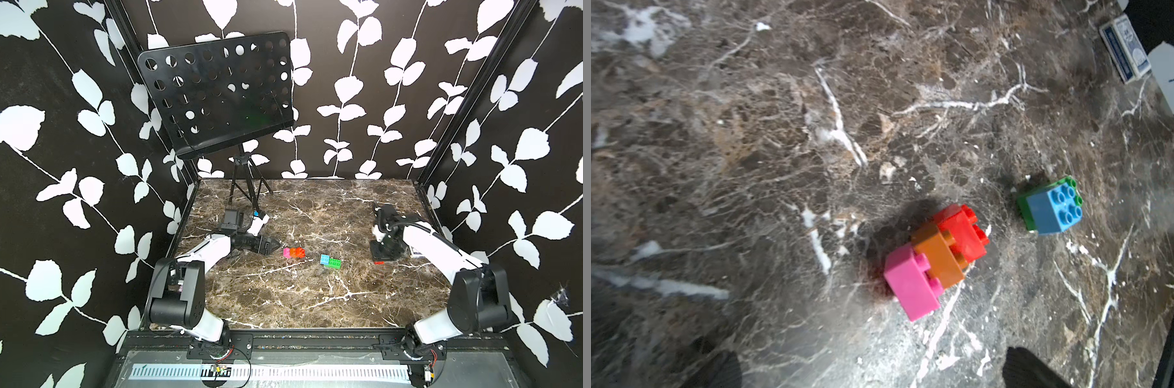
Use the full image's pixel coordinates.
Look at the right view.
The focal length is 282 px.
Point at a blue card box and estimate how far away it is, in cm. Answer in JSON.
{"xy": [1126, 52], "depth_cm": 42.4}
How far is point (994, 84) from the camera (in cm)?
28.7
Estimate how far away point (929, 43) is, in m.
0.255
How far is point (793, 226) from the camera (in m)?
0.167
